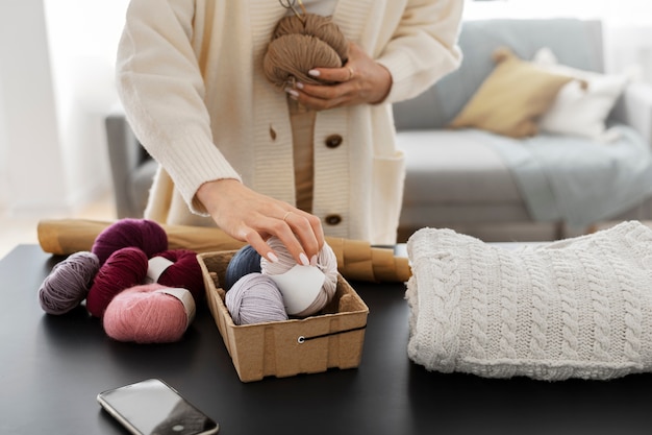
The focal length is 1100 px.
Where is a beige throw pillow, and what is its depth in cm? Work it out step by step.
Location: (511, 97)
Endpoints: (451, 127), (567, 75)
Span in pixels = sqrt((567 - 451)^2 + (127 - 75)^2) = 127 px
Physical span: about 37.0 cm
Depth = focal length * physical span / span in pixels = 1100 * 37.0 / 127 = 320.5 cm
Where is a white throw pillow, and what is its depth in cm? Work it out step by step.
Location: (580, 100)
Endpoints: (537, 51), (608, 137)
Span in pixels = sqrt((608 - 537)^2 + (137 - 51)^2) = 112 px
Physical span: about 31.9 cm
Depth = focal length * physical span / span in pixels = 1100 * 31.9 / 112 = 313.3 cm
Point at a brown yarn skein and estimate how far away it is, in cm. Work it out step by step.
Location: (303, 49)
Endpoints: (264, 69), (340, 31)
Span in pixels = sqrt((340 - 264)^2 + (69 - 31)^2) = 85 px
Physical span: about 12.5 cm
Depth = focal length * physical span / span in pixels = 1100 * 12.5 / 85 = 161.8 cm
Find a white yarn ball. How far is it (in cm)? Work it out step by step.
Location: (321, 265)
Endpoints: (267, 242), (335, 290)
Span in pixels = sqrt((335 - 267)^2 + (290 - 242)^2) = 83 px
Physical span: about 10.8 cm
Depth = focal length * physical span / span in pixels = 1100 * 10.8 / 83 = 143.1 cm
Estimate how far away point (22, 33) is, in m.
3.27
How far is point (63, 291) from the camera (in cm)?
146.7
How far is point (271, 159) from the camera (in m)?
1.70
